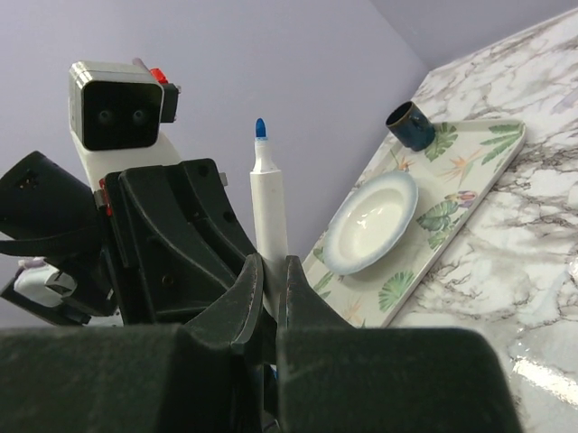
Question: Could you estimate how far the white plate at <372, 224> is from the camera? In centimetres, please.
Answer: Close to 63.5cm.

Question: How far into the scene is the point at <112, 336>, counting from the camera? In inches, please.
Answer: The depth is 1.4in.

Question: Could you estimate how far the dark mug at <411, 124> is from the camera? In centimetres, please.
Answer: Looks like 64.5cm.

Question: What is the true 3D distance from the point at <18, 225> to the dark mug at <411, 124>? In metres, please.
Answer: It comes to 0.603m.

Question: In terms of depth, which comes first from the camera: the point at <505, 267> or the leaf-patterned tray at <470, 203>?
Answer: The point at <505, 267> is closest.

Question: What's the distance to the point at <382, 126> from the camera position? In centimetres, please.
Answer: Approximately 88.8cm.

